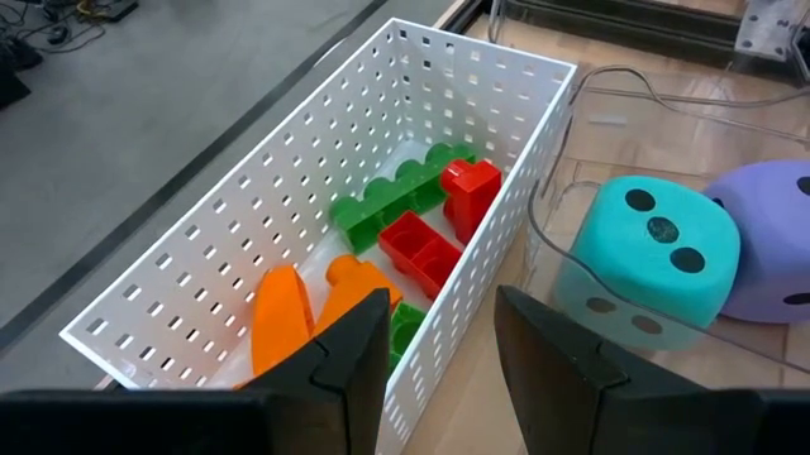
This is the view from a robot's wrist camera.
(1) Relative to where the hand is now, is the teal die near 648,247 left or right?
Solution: right
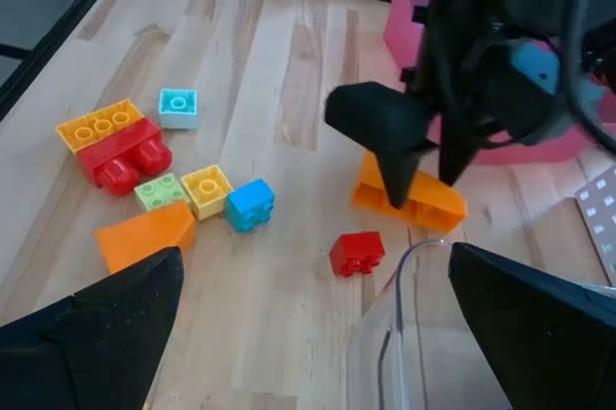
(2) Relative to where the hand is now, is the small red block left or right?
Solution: right
